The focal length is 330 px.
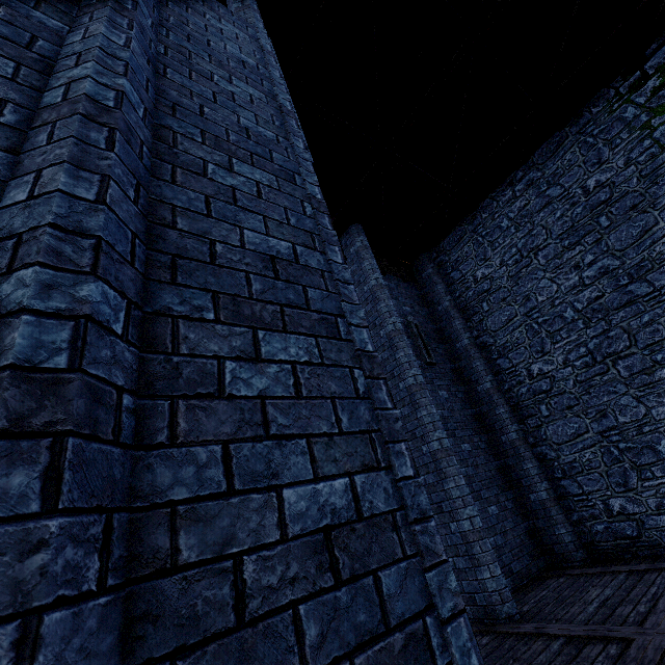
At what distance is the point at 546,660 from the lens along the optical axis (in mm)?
4176

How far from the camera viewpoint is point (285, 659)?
103 centimetres

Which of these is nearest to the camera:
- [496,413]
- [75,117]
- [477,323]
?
[75,117]

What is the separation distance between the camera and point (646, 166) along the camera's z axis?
771 centimetres

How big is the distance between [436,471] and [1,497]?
23.8 feet

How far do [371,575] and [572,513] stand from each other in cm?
942

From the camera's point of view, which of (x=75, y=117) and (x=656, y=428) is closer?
(x=75, y=117)

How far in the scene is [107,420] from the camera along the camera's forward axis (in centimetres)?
102

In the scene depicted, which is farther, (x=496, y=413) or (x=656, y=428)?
(x=496, y=413)

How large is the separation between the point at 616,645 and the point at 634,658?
477 millimetres

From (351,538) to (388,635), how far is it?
335mm

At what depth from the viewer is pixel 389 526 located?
1495 mm

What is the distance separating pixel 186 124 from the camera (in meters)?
2.32

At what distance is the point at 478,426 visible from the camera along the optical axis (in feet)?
31.3

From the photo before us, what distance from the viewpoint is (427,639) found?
1.32m

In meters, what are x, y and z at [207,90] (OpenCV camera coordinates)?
(-1.05, -2.02, 2.78)

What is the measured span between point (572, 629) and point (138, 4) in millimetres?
8572

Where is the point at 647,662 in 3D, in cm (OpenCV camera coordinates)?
(336, 352, 354)

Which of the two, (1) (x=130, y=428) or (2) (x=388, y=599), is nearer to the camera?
(1) (x=130, y=428)

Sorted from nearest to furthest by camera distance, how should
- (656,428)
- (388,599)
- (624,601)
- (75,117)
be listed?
(388,599)
(75,117)
(624,601)
(656,428)

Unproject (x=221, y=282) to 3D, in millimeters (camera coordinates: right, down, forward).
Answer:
(-573, -261, 1722)

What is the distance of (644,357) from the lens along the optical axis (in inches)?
289

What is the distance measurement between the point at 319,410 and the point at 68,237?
122cm
